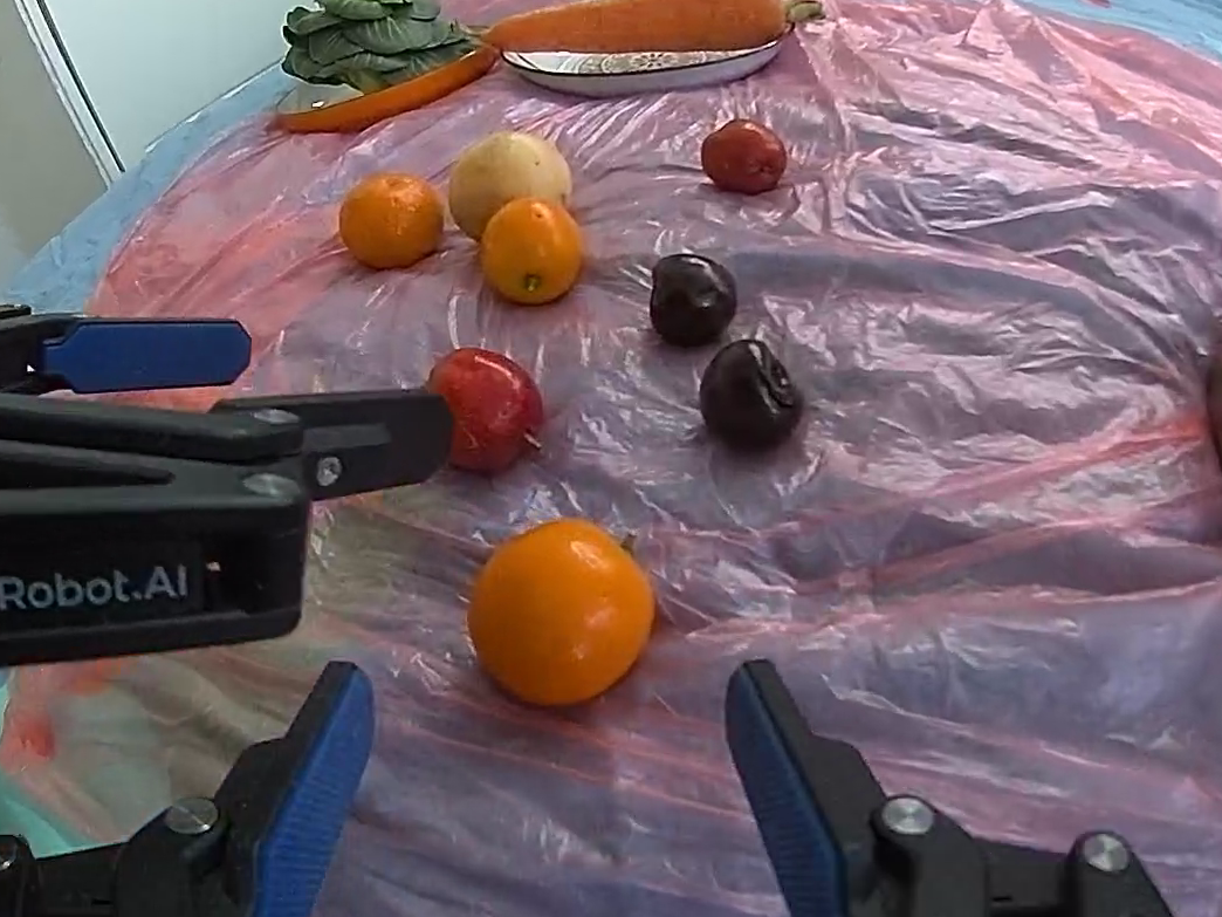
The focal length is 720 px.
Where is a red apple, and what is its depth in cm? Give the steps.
Position in the image: (496, 402)
Opposite edges: (472, 348), (506, 469)
Apparent size = √((506 − 472)² + (469 − 348)²) = 126 px
Real size ≈ 3.6 cm
Distance from the camera = focal length × real size ÷ apparent size = 720 × 3.6 ÷ 126 = 20.6 cm
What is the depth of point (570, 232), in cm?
24.5
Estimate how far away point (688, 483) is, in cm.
18.8
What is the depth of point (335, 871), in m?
0.14
